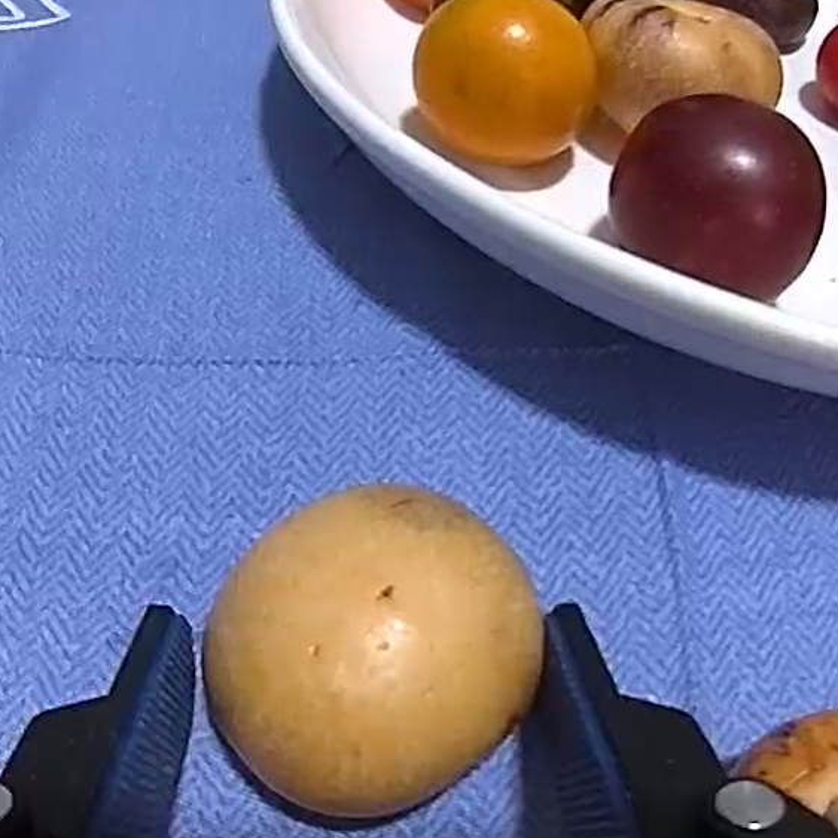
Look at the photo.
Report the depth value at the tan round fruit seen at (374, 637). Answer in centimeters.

10.2 cm

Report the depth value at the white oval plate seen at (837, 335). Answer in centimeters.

11.8 cm

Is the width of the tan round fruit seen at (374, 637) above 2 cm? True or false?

true

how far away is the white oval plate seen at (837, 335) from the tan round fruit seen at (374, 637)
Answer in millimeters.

77 mm

